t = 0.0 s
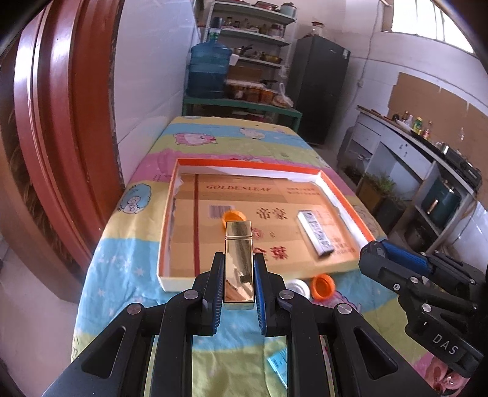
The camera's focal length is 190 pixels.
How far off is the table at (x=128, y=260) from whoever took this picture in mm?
188 millimetres
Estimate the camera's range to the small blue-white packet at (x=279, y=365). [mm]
126 millimetres
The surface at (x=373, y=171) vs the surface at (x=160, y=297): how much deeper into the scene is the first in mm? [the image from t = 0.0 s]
1106 millimetres
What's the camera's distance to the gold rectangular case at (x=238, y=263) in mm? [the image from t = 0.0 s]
115 millimetres
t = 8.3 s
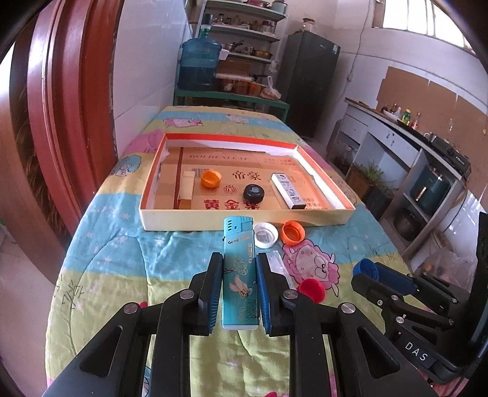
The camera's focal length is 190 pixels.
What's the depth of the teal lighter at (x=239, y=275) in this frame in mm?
112 millimetres
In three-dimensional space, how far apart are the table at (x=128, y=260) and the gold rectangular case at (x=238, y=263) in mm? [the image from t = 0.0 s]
152 millimetres
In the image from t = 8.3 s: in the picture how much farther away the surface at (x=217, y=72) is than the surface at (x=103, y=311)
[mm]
929 millimetres
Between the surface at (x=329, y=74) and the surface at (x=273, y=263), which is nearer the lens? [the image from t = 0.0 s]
the surface at (x=273, y=263)
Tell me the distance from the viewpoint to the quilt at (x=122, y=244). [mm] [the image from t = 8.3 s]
178 millimetres
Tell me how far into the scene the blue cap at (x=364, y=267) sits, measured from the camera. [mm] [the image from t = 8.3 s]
150 millimetres
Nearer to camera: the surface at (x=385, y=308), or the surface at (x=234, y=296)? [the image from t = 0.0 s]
the surface at (x=234, y=296)
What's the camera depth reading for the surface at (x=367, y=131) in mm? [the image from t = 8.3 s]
1157 millimetres
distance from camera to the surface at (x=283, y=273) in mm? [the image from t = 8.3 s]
177 millimetres
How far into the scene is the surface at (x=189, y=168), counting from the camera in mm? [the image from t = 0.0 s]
332 millimetres
